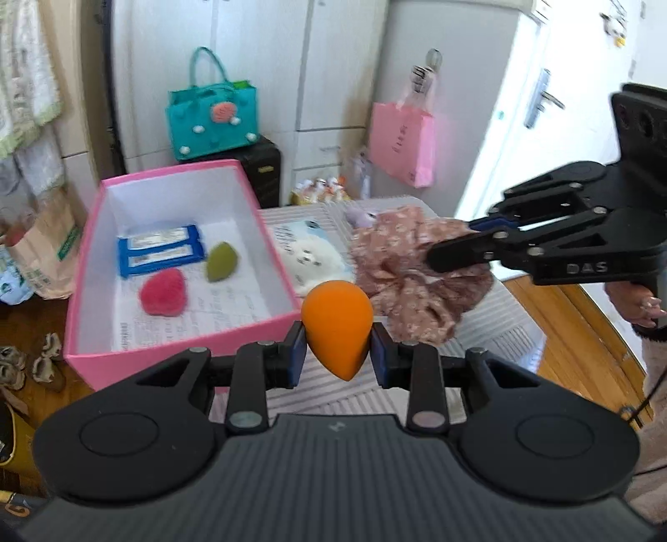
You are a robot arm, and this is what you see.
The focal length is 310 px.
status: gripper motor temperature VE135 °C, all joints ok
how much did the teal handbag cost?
can't tell from the photo

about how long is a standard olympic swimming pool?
50 meters

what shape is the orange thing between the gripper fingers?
like a teardrop or egg

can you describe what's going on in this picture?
a black gripper holds an orange sponge-like object beside an open pink-edged box on a table, while a second gripper on the right holds some patterned pinkish-brown fabric.

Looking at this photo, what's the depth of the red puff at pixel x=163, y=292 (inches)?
around 12.5 inches

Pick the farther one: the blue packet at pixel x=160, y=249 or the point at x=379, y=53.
the point at x=379, y=53

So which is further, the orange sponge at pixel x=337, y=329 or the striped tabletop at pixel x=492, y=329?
the striped tabletop

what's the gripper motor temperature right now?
the gripper motor is at VE135 °C.

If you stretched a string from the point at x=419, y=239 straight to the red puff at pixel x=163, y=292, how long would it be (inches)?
around 11.3 inches

